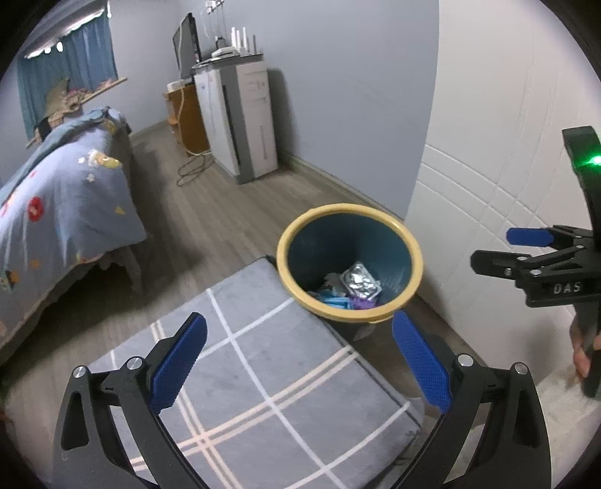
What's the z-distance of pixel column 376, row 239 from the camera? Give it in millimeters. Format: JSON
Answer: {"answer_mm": 491}
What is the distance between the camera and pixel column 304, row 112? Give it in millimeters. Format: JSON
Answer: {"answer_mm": 835}
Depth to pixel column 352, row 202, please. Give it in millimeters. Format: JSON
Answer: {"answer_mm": 879}
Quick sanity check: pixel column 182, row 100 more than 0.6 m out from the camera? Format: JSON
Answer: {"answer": true}
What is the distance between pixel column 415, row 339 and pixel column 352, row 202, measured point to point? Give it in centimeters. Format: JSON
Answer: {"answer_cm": 83.7}
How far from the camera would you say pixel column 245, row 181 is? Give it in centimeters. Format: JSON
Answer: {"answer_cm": 106.5}
